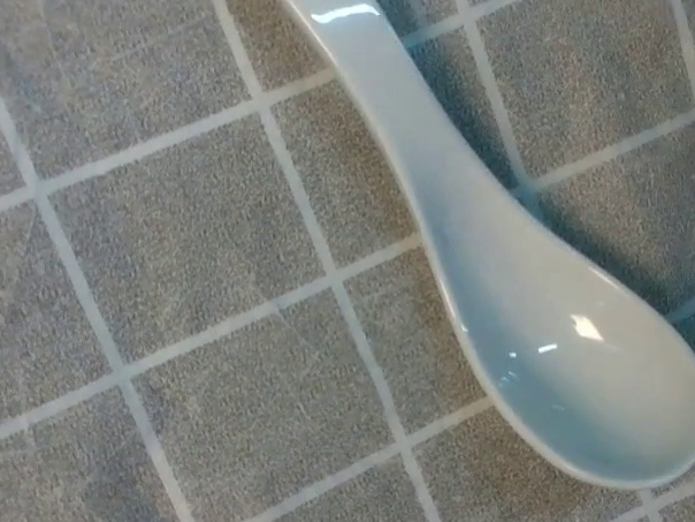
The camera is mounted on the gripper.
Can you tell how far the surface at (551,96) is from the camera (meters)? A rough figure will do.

0.23

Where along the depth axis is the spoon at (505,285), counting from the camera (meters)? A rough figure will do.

0.22

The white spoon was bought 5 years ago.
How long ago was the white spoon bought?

5 years ago.

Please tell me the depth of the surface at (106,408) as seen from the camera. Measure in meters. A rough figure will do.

0.21

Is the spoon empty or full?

The spoon is empty.

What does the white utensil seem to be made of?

It seems to be made of glossy ceramic or a similar hard, smooth material.

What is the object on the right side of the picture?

It is a white spoon.

